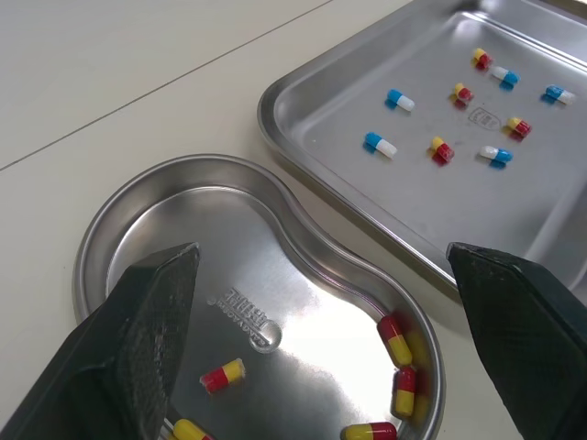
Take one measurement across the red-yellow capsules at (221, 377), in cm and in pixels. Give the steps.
Physical size ~ 1.8 cm
Opposite edges: (204, 386), (244, 366)
Size in the image = sqrt((244 - 204)**2 + (386 - 366)**2) = 45 px
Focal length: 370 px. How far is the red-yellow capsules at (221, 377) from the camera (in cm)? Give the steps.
Distance = focal length * physical size / size in the image = 370 * 1.8 / 45 = 14.8 cm
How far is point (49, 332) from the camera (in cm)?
16.0
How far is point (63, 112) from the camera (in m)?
0.244
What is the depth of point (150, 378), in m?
0.067
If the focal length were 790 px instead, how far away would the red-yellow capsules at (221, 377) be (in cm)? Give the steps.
Distance = focal length * physical size / size in the image = 790 * 1.8 / 45 = 31.6 cm
